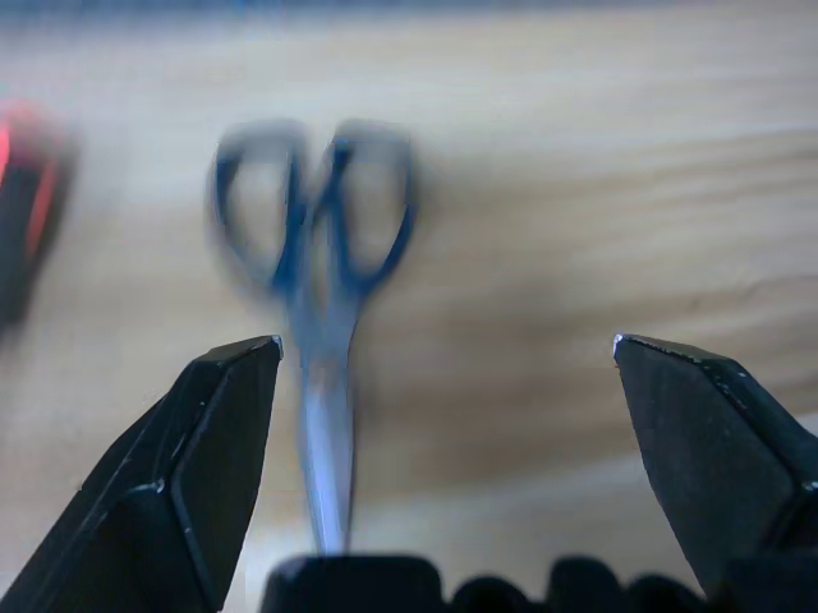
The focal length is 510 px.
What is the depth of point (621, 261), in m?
0.210
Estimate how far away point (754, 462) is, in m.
0.066
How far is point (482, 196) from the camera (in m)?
0.215
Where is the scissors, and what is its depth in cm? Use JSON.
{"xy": [322, 326], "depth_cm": 18.3}
